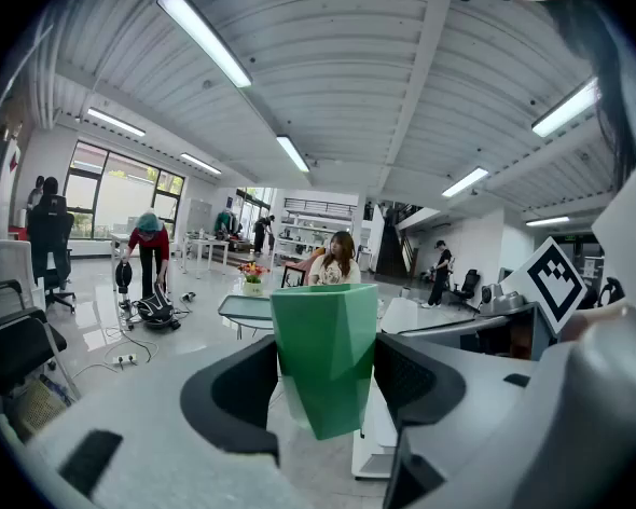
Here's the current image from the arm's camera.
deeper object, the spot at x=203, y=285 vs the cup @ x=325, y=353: spot at x=203, y=285
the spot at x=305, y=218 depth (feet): 14
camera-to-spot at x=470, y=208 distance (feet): 11
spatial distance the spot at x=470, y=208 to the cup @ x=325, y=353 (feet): 18
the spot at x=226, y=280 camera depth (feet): 10
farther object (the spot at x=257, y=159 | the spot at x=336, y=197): spot at x=336, y=197
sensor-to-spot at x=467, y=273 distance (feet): 12
